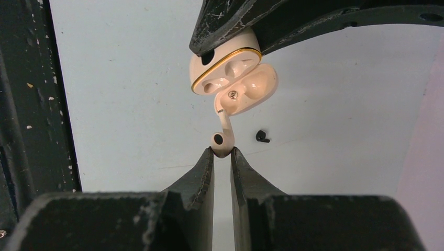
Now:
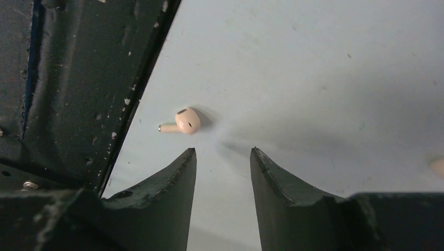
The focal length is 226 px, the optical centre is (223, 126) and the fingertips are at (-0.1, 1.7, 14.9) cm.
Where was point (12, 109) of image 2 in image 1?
[6, 212]
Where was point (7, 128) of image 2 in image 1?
[7, 228]
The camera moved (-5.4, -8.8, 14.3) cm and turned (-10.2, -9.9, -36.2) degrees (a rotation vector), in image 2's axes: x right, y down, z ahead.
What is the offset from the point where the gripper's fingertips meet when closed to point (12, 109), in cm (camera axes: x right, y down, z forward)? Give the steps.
Same point in image 1: (6, 212)
Lens distortion: small
Without the rotation = (6, 212) rotated by (10.2, 9.9, 36.2) degrees = (73, 50)
Parallax in x = 73 - 12 = 61 px
Pixels from centre = 73 - 223 = -150 px
Depth = (focal length * move right - pixels from centre * move ahead) / parallax = (226 * (-5.4) - (-150) * 14.3) / 61 = (-1220.4 - (-2145)) / 61 = 924.6 / 61 = 15.2 cm
Right of the camera ≈ -14.4 cm
Down from the camera ≈ -1.2 cm
Offset = (right, down, depth) - fingertips = (-14.4, -1.2, 15.2) - (-0.1, 1.7, 14.9) = (-14.3, -2.9, 0.3) cm
Between the fingers? no
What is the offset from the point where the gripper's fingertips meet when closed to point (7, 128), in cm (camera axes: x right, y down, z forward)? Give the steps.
Same point in image 1: (7, 228)
Lens distortion: small
Without the rotation = (7, 228) rotated by (10.2, 9.9, 36.2) degrees = (68, 63)
Parallax in y = 63 - 128 = -65 px
Pixels from centre = 63 - 126 = -63 px
Depth = (focal length * move down - pixels from centre * move ahead) / parallax = (226 * (-8.8) - (-63) * 14.3) / (-65) = (-1988.8 - (-900.9)) / (-65) = -1087.9 / (-65) = 16.7 cm
Right of the camera ≈ -16.2 cm
Down from the camera ≈ 0.2 cm
Offset = (right, down, depth) - fingertips = (-16.2, 0.2, 16.7) - (-0.1, 1.7, 14.9) = (-16.1, -1.5, 1.8) cm
Between the fingers? no
